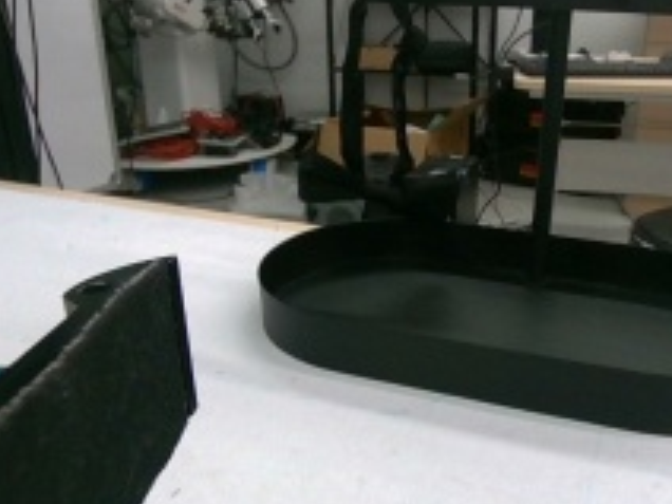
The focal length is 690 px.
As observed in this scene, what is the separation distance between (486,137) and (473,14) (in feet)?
2.002

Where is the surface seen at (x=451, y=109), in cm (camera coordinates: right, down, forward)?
(50.5, -61.7, 294.6)

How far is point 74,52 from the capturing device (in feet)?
8.416

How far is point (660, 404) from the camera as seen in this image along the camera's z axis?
277 millimetres

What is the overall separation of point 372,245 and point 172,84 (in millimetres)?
2884

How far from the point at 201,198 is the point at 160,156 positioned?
0.274 m

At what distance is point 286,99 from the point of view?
366.4cm

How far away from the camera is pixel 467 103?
307.5cm

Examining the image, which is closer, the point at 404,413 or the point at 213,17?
the point at 404,413

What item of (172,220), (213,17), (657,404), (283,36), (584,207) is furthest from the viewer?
(283,36)

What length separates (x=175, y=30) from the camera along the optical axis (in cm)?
298.9

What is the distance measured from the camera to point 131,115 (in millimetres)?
3197

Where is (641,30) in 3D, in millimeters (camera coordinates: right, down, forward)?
(1081, -788, 2313)

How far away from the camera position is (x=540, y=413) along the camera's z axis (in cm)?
30.3

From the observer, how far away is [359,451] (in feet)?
0.942

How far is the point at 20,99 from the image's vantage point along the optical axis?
1.472 metres

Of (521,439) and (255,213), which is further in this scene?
(255,213)

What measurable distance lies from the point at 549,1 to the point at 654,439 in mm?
219

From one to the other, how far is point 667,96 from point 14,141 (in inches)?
52.13

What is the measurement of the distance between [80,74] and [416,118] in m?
1.295

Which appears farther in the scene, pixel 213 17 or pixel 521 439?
pixel 213 17

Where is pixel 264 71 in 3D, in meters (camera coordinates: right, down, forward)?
(-0.354, -0.934, 3.646)

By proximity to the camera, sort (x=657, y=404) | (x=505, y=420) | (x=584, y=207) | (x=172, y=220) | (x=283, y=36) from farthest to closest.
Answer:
1. (x=283, y=36)
2. (x=584, y=207)
3. (x=172, y=220)
4. (x=505, y=420)
5. (x=657, y=404)
